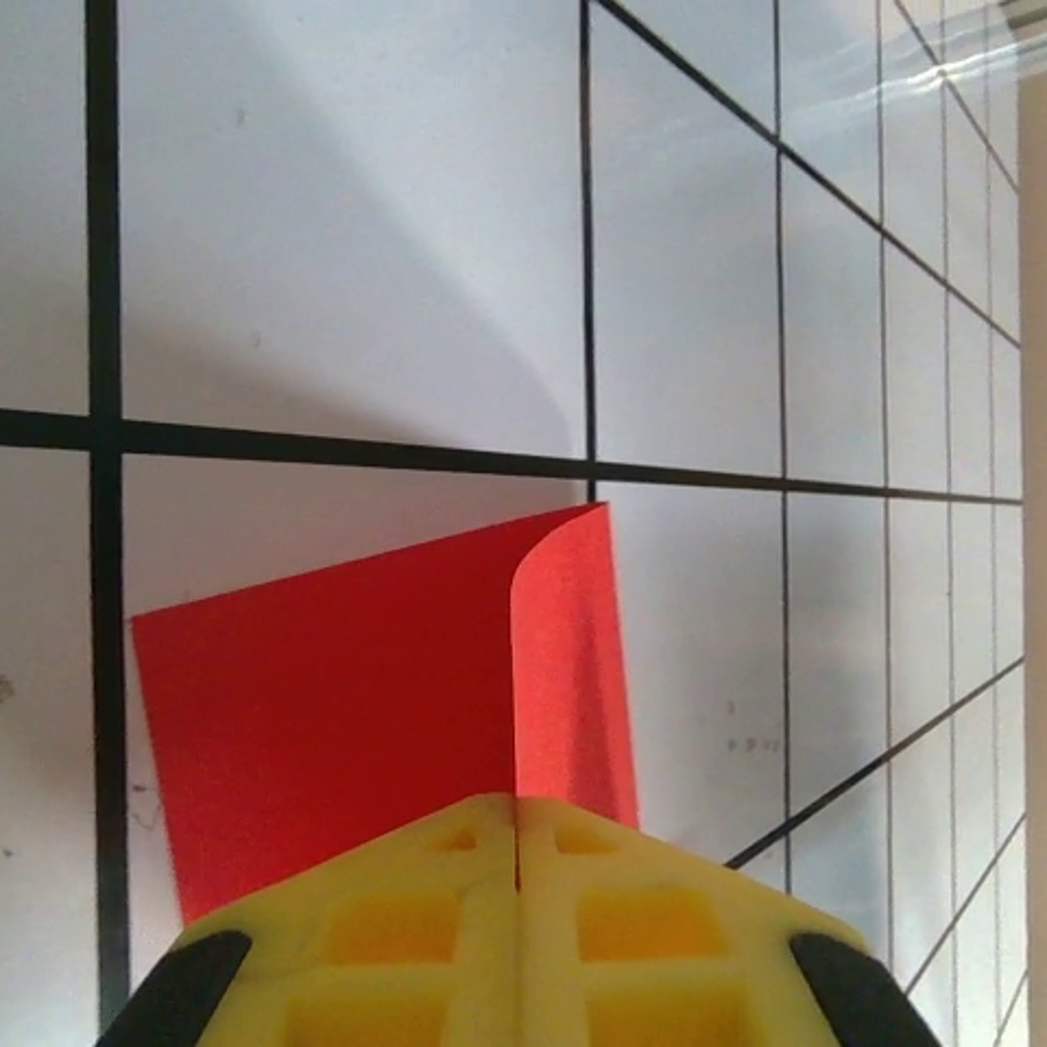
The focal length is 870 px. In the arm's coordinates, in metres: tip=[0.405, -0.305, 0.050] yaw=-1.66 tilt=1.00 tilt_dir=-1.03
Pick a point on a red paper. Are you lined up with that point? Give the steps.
Red paper: at (323, 720)
Going straight down, the gripper lands at: (374, 810)
Offset right in the picture ≈ -0.006 m
Offset up in the picture ≈ 0.012 m
Picture right, in the arm's axes = (cos(yaw), sin(yaw)) = (cos(-1.66), sin(-1.66)) = (-0.089, -0.996)
Picture up, in the arm's axes = (-sin(yaw), cos(yaw)) = (0.996, -0.089)
Move = offset right * picture right + offset up * picture up = -0.006 * (-0.089, -0.996) + 0.012 * (0.996, -0.089) = (0.012, 0.005) m
Goal = tip + move = (0.405, -0.305) + (0.012, 0.005) = (0.417, -0.300) m
Length of the move = sqrt(0.012^2 + 0.005^2) = 0.013 m
Lined up (within 0.02 m)? 0.013 < 0.02, so yes
